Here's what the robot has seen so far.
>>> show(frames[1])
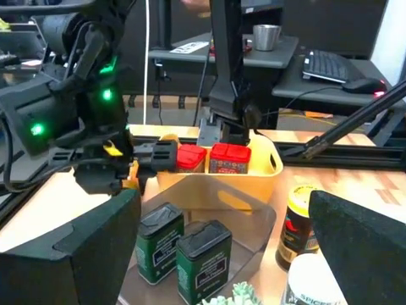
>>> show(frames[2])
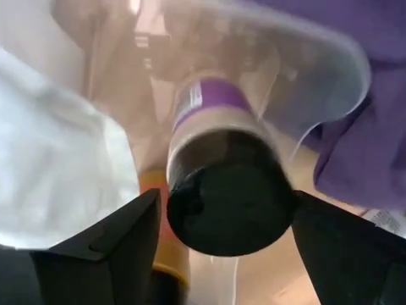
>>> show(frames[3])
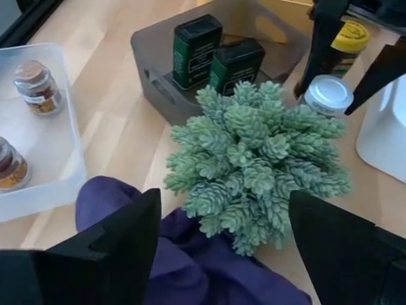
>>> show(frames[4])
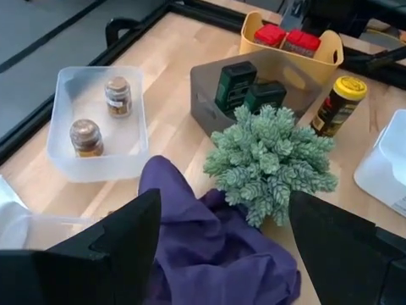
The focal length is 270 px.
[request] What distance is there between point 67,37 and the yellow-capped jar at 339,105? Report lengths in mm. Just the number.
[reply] 2156
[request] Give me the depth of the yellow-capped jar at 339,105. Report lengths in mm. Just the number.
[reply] 447
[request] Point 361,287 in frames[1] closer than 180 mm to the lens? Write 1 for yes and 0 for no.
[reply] 1
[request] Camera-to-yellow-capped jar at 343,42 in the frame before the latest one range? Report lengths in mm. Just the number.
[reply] 323
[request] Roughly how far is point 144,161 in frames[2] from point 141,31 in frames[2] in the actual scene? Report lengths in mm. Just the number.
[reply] 89
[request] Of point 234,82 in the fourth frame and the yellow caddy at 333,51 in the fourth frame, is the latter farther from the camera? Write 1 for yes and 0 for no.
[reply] 1
